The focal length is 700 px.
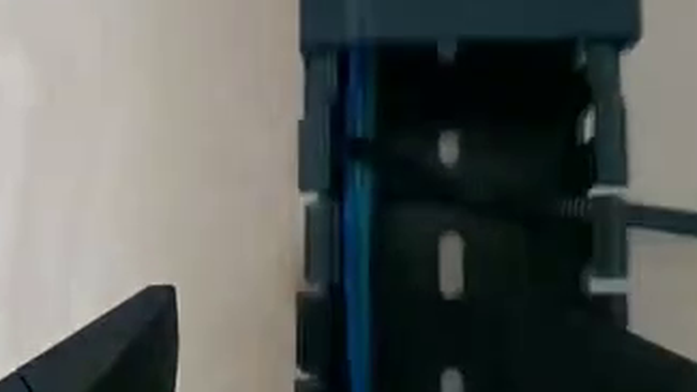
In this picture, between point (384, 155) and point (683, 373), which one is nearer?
point (683, 373)

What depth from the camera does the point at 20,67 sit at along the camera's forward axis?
169 mm

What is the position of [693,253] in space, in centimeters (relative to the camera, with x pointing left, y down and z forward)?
(-7.0, 1.2, 14.8)

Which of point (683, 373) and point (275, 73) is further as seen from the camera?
point (275, 73)

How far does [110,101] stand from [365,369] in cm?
9.1

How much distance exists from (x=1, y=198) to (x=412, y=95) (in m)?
0.105

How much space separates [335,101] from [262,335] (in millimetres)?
56

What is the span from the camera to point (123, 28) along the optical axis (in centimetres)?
16.7

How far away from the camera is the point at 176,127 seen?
0.533 feet

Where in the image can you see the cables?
[352,219]

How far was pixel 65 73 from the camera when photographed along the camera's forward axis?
0.168 m

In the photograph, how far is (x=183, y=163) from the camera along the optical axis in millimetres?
161

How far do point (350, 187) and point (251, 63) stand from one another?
0.168 feet

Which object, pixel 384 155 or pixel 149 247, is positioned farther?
pixel 149 247

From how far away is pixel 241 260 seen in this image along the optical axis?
157 mm

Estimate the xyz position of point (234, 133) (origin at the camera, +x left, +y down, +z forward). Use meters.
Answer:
(0.027, -0.015, 0.161)

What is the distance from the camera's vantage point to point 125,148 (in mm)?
163

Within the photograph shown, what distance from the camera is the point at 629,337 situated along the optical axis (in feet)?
0.294
